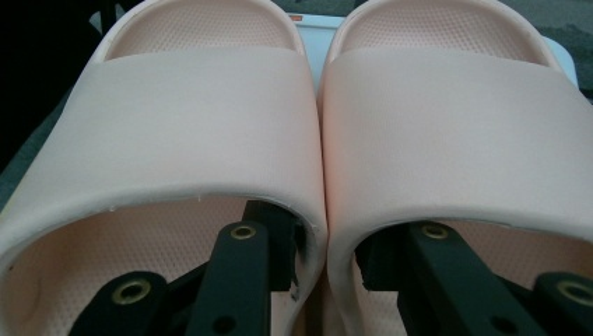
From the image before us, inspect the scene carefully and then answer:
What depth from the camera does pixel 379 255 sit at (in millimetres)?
80

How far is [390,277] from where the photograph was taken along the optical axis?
8.1 cm

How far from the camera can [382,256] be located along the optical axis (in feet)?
0.26

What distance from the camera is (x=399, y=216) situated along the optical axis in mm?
77
